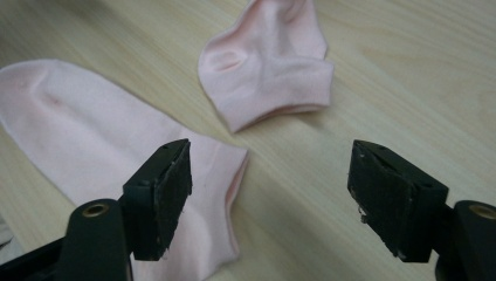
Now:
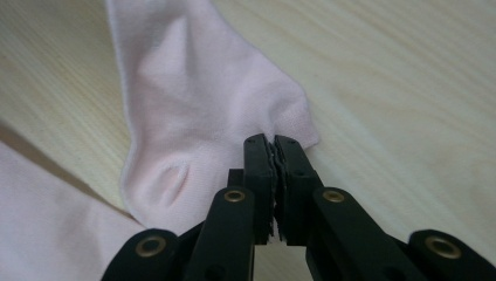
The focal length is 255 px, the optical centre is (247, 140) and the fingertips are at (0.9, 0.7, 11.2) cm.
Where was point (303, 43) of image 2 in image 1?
[332, 17]
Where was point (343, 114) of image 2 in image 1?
[366, 64]
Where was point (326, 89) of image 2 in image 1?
[352, 47]
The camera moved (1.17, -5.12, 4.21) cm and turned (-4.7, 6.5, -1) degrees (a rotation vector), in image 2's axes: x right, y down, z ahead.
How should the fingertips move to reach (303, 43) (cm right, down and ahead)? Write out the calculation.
Match in image 1: (332, 17)
Lens distortion: small
With the camera's turn undone = (332, 17) rotated by (4.7, -6.5, 1) degrees = (306, -4)
Disparity in y = -4 - 43 = -47 px
Pixels from centre = -4 - 140 = -144 px
Depth = (focal length * move down - pixels from centre * move ahead) / disparity = (255 * (-5.12) - (-144) * 4.21) / (-47) = (-1305.6 - (-606.24)) / (-47) = -699.36 / (-47) = 14.9 cm
Right of the camera = (x - centre x) * depth / focal length = (303 - 247) * 14.9 / 255 = 3.3 cm
Down from the camera = (y - centre y) * depth / focal length = (43 - 140) * 14.9 / 255 = -5.7 cm
From the fingertips = (right, down, depth) - fingertips = (3.3, -5.7, 14.9) - (0.9, 0.7, 11.2) = (2.4, -6.4, 3.7) cm
If I closed now, would that point be between the fingertips? no
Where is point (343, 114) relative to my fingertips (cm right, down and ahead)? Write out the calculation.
Match in image 1: (366, 64)
Lens distortion: small
With the camera's turn undone = (366, 64) rotated by (4.7, -6.5, 1) degrees = (337, 46)
Disparity in y = 46 - 114 = -68 px
Pixels from centre = 46 - 140 = -94 px
Depth = (focal length * move down - pixels from centre * move ahead) / disparity = (255 * (-5.12) - (-94) * 4.21) / (-68) = (-1305.6 - (-395.74)) / (-68) = -909.86 / (-68) = 13.4 cm
Right of the camera = (x - centre x) * depth / focal length = (343 - 247) * 13.4 / 255 = 5.0 cm
Down from the camera = (y - centre y) * depth / focal length = (114 - 140) * 13.4 / 255 = -1.4 cm
From the fingertips = (right, down, depth) - fingertips = (5.0, -1.4, 13.4) - (0.9, 0.7, 11.2) = (4.1, -2.1, 2.2) cm
If I closed now, would that point be between the fingertips? no
